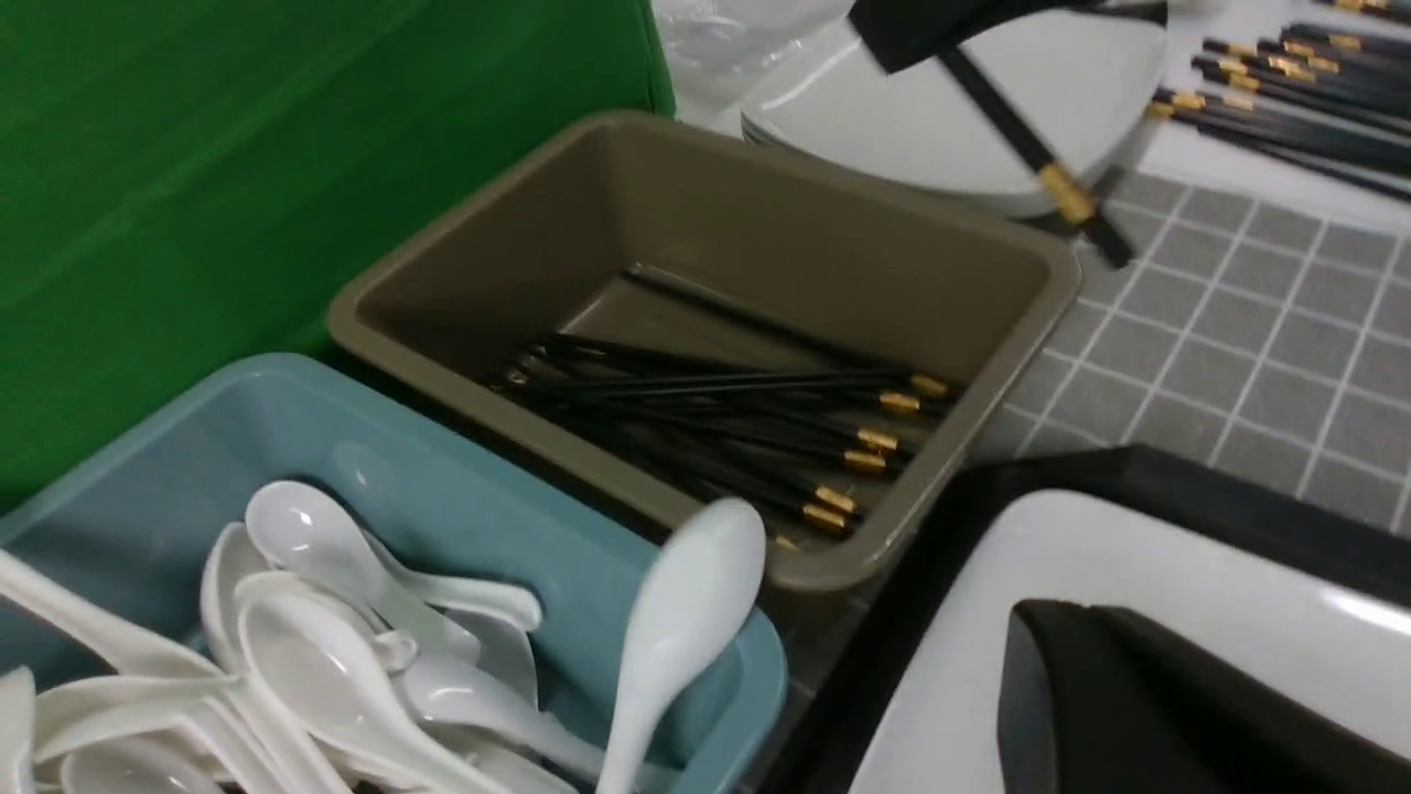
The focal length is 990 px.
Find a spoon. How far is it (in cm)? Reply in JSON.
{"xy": [698, 591], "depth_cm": 32.6}
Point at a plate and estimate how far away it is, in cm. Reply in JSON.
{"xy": [898, 128], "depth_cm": 68.7}
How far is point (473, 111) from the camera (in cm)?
52.4
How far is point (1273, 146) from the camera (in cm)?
63.4
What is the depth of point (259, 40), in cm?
41.5
